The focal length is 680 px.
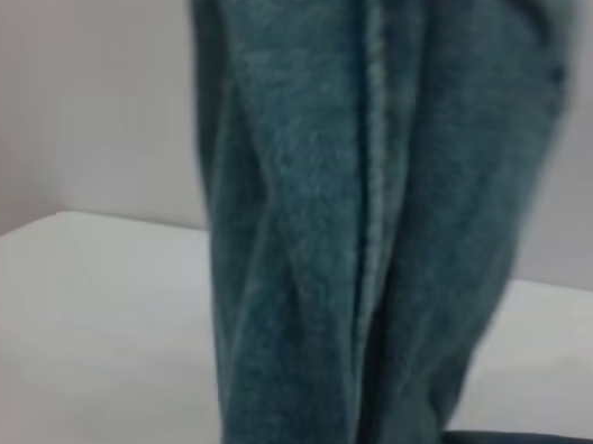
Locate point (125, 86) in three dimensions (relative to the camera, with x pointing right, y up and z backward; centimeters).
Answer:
(-14.8, 11.7, -58.7)

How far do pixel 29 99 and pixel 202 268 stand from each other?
26.6cm

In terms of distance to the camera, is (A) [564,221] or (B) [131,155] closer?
(A) [564,221]

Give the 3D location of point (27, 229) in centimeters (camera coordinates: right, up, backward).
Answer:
(-28.0, -0.8, -70.6)

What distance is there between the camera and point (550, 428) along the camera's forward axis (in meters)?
0.32

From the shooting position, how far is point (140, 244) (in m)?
0.62

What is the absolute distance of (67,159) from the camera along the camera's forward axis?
0.67 m

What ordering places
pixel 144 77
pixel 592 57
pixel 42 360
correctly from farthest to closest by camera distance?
pixel 144 77
pixel 42 360
pixel 592 57

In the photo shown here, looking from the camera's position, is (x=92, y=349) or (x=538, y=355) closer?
(x=538, y=355)

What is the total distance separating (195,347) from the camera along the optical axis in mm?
437

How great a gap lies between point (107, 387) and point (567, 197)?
293 millimetres

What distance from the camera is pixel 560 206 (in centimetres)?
40.2

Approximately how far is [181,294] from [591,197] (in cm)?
28.8

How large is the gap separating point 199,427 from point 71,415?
82 millimetres

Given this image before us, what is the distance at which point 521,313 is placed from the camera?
41.3 centimetres

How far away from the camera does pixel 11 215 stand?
76.2 centimetres

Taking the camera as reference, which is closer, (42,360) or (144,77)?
(42,360)

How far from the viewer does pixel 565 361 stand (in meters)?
0.36

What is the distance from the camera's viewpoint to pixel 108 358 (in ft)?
1.45

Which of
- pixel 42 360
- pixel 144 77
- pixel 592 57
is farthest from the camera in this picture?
pixel 144 77

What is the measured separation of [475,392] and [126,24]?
0.39 metres

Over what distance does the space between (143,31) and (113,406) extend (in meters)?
0.30

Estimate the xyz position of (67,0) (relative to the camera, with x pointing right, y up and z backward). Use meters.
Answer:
(-0.193, 0.187, -0.575)
